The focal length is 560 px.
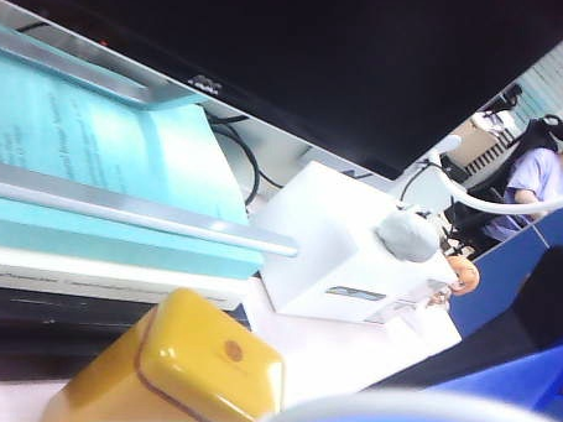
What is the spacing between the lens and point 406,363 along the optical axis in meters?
0.755

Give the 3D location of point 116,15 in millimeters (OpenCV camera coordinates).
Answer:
(-87, -104, 296)

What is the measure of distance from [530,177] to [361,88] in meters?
2.624

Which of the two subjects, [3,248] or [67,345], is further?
[67,345]

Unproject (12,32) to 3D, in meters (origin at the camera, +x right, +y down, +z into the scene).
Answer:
(-0.190, -0.126, 0.392)

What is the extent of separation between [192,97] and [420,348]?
1.806 feet

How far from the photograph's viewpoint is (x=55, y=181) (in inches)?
12.92

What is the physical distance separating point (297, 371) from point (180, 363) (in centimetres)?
31.6

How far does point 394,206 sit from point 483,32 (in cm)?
32.6

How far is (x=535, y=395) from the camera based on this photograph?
172 mm

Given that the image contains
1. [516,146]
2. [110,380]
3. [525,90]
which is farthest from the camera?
[525,90]

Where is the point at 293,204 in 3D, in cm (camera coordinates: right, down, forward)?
(1.4, -0.7, 61.6)

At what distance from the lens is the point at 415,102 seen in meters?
0.465

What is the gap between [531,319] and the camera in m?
0.168

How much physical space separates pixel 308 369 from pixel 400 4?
369mm

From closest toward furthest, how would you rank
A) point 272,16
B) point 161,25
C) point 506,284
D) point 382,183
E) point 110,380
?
point 110,380 → point 161,25 → point 272,16 → point 382,183 → point 506,284

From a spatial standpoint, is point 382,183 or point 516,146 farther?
point 516,146

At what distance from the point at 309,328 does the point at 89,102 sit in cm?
35.3

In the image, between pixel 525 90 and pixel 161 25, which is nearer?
pixel 161 25

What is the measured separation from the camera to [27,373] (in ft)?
1.131

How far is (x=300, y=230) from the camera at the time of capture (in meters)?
0.602

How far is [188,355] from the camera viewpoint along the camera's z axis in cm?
27.4

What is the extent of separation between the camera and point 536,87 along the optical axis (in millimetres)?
4111
